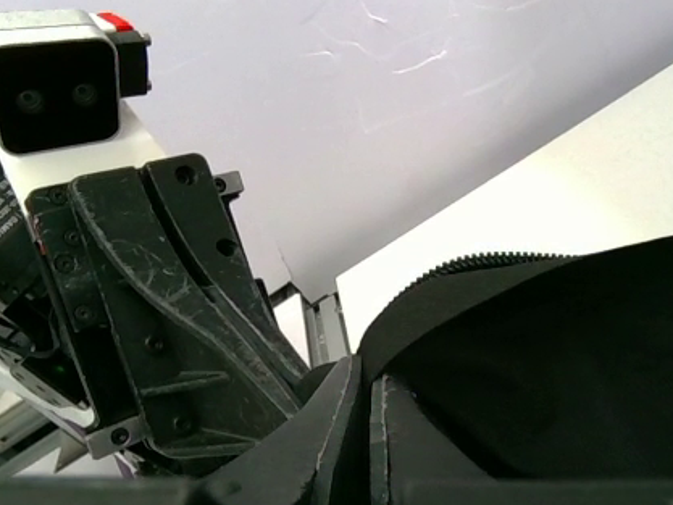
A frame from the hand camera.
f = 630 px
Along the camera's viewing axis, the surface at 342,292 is 71.2 cm out.
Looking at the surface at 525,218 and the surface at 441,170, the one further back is the surface at 441,170.
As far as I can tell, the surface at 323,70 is 67.1 cm from the camera.
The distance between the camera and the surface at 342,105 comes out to 69.0 cm.
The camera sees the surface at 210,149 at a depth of 69.6 cm.
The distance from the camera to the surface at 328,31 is 65.4 cm.
